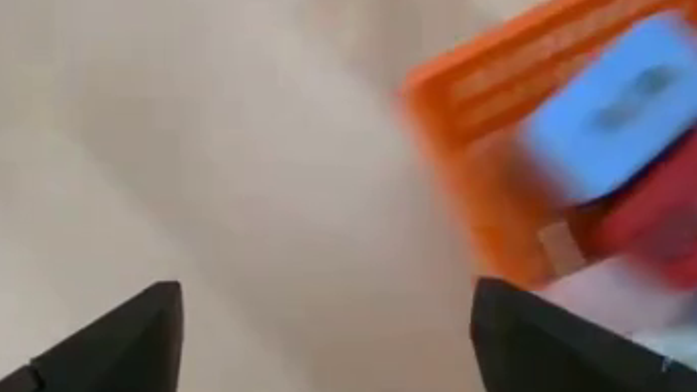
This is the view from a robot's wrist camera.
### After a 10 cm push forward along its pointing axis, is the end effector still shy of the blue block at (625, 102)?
No.

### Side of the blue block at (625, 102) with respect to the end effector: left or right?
Right.

